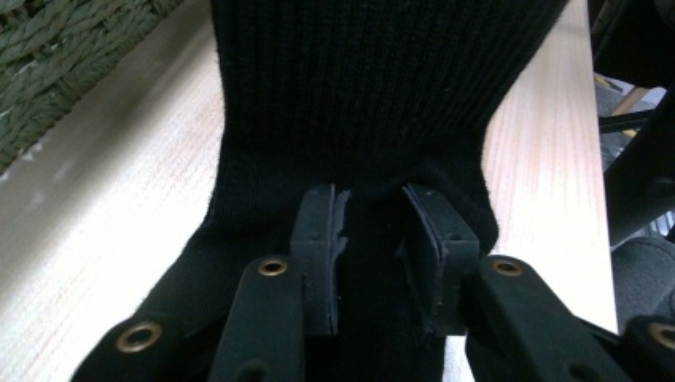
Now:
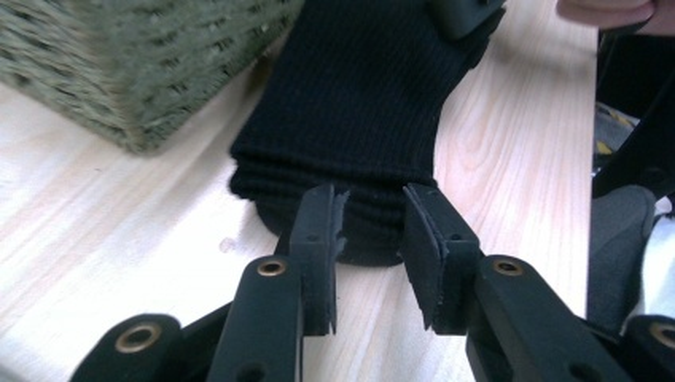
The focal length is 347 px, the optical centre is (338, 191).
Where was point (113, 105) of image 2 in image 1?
out of view
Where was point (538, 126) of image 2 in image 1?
[523, 201]
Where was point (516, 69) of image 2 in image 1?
hidden
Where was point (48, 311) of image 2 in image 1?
out of view
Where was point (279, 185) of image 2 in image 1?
moved
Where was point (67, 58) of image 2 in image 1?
out of view
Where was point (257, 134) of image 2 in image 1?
moved
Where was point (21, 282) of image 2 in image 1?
out of view
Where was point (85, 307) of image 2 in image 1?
out of view
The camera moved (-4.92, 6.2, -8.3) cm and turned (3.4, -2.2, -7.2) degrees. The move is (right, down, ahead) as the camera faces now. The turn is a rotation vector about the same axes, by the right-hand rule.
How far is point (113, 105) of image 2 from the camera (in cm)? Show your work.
Same point in image 1: out of view, so can't triangulate
Depth by eye ≈ 11.9 cm
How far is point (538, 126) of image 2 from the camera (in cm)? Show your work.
Same point in image 1: (523, 201)
Lens distortion: small
Corrected for the turn = (523, 201) rotated by (-3.4, 2.2, 7.2) degrees = (537, 247)
Parallax in y = 247 - 126 = 121 px
Pixels from centre = 247 - 191 = 56 px
Depth = (focal length × move down - pixels from centre × move ahead) / parallax = (347 × 6.2 - 56 × (-8.3)) / 121 = (2151.4 - (-464.8)) / 121 = 2616.2 / 121 = 21.6 cm
